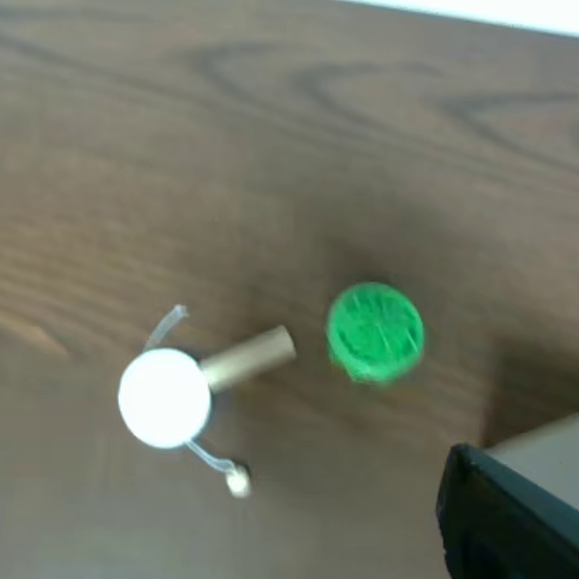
What direction, left or right, puts the gripper in line with the green disc at x=373, y=322? Reply in plain English. Answer: I'd say right.
What's the z-distance of the green disc at x=373, y=322 from the camera? Roughly is fine. Reply in plain English. Answer: 308 millimeters or so.
